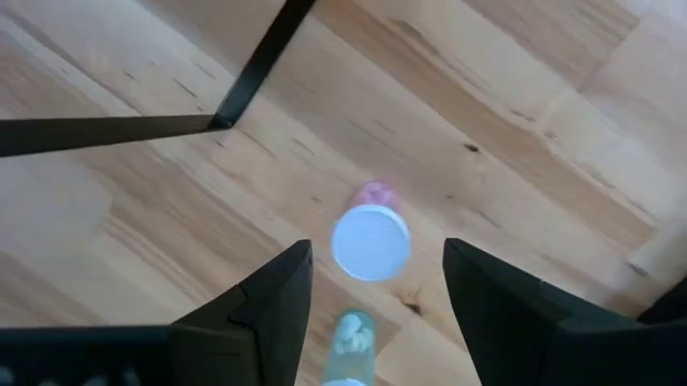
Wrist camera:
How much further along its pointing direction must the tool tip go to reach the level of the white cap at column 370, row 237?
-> 0.010 m
